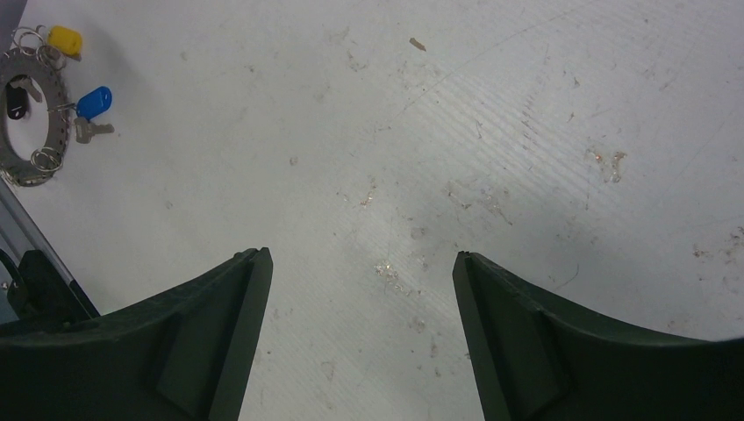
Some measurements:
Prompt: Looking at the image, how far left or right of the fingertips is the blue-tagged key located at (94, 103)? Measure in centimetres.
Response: I'd say 24.7 centimetres left.

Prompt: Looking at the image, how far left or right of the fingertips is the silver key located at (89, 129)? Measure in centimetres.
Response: I'd say 25.6 centimetres left.

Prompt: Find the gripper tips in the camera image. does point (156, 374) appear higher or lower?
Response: In the camera image, point (156, 374) appears lower than the gripper tips.

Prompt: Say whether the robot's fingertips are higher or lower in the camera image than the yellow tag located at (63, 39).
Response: In the camera image, the robot's fingertips appear lower than the yellow tag located at (63, 39).

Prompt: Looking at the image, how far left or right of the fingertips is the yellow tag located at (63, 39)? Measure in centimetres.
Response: I'd say 28.6 centimetres left.

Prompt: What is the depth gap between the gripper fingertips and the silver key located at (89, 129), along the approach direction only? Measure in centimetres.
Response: Around 19.9 centimetres to go.

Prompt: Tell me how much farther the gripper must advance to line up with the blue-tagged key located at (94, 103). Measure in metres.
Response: Close to 0.213 metres.

